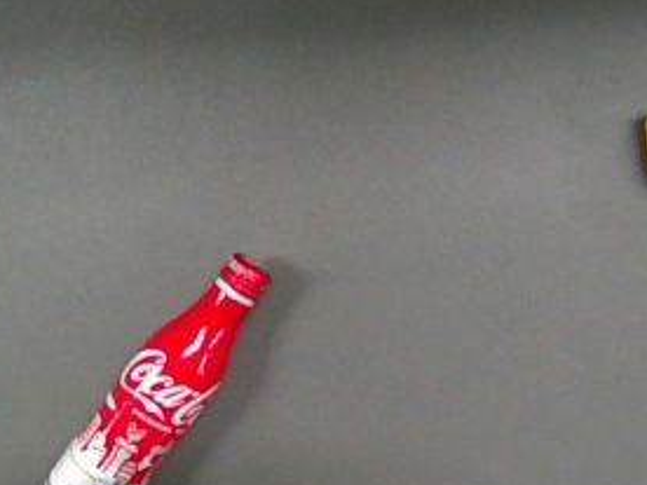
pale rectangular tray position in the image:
Can't see any pale rectangular tray
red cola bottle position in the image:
column 158, row 397
